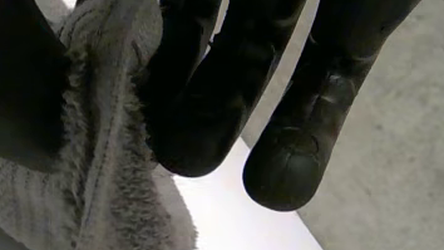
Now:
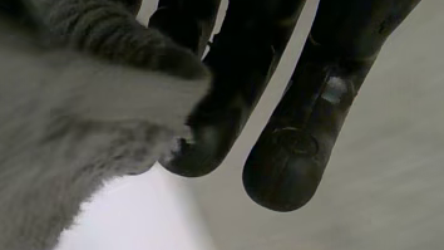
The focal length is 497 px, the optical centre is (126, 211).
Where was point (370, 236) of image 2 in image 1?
out of view
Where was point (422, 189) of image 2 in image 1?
out of view
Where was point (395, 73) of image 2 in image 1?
out of view
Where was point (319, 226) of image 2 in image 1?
out of view
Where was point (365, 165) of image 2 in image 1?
out of view
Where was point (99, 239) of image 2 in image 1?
out of view
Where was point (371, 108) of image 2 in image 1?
out of view
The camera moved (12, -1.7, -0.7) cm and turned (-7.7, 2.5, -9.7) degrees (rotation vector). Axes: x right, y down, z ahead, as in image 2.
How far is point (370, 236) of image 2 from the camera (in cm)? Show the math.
In image 1: out of view, so can't triangulate
Estimated depth ≈ 55.2 cm
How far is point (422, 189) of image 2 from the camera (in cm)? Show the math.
In image 1: out of view, so can't triangulate
Estimated depth ≈ 51.9 cm
